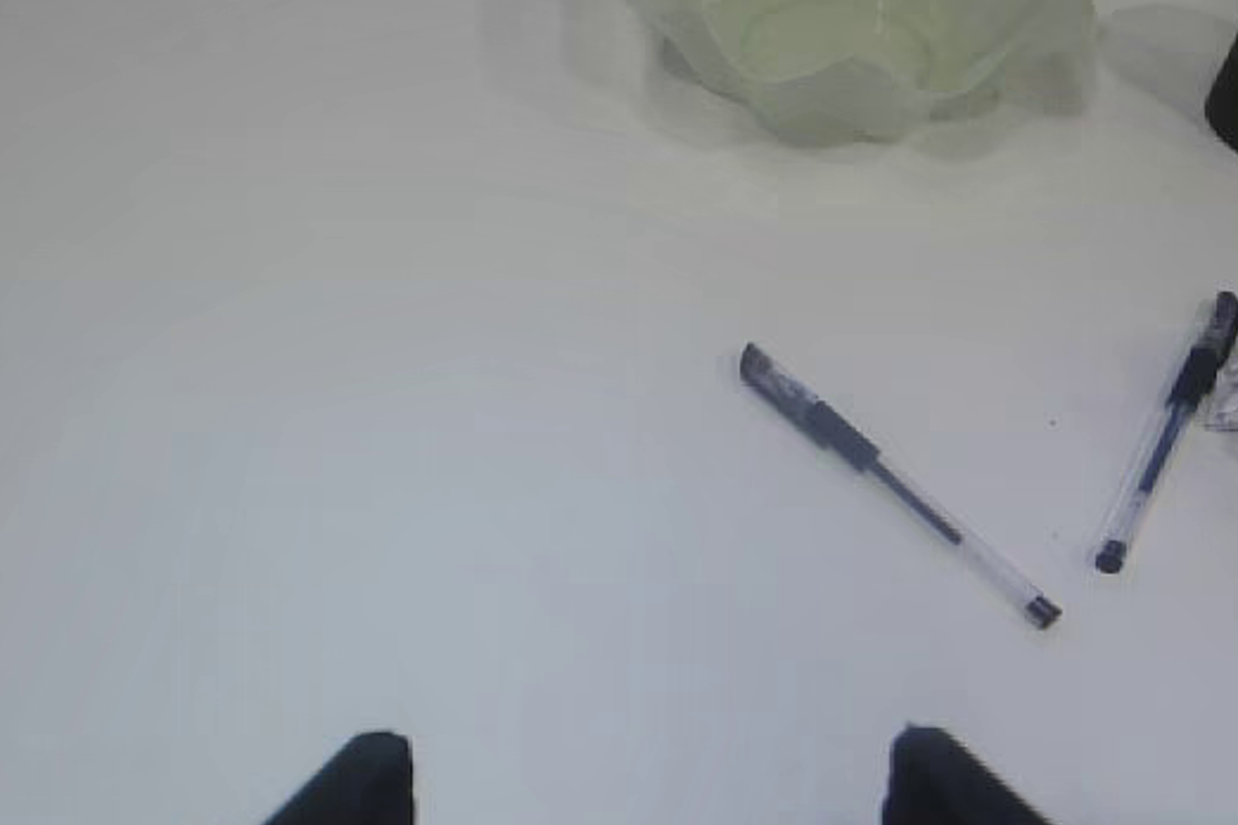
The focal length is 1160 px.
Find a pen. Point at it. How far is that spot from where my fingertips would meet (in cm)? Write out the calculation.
Where the fingertips would meet: pixel (649, 812), depth ≈ 12.0 cm
Pen: pixel (764, 378), depth ≈ 44.4 cm
Ahead = object depth − fingertip depth = 44.4 − 12.0 = 32.4 cm
Right of the fingertips ≈ 5.0 cm
Down from the fingertips ≈ -8.0 cm
Distance = √(ahead² + right² + down²) = √(32.4² + 5.0² + (-8.0)²) = 33.7 cm
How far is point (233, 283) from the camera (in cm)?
47.7
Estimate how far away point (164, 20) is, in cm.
58.3
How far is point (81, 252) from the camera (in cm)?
48.6
